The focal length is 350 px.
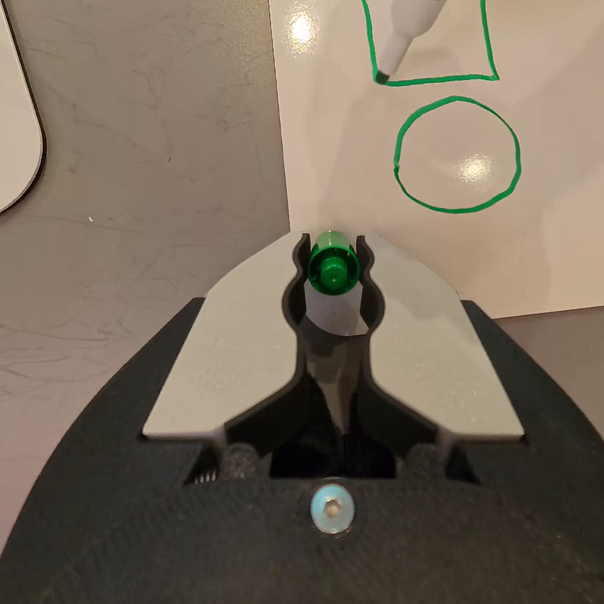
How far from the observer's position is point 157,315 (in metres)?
0.145

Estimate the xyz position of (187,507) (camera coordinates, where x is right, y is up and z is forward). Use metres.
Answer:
(-0.015, -0.028, 0.054)

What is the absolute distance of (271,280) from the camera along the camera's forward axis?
0.330ft

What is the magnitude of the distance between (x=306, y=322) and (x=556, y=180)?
13.3cm

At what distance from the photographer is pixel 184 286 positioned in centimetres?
14.5

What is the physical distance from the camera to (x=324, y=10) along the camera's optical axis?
14.5cm

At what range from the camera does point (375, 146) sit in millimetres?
146

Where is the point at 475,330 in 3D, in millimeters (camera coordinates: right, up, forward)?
(41, -6, 81)

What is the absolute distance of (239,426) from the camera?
68 millimetres

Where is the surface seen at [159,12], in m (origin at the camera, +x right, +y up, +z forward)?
(-0.060, 0.124, 0.143)

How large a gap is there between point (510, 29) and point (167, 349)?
202mm

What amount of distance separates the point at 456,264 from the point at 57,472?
0.143 meters

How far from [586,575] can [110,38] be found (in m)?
0.208

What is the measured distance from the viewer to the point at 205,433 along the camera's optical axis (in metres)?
0.067

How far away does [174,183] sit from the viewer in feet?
0.475

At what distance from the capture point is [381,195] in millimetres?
147

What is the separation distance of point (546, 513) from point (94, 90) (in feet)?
0.626

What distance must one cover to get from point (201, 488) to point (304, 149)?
13.0 cm
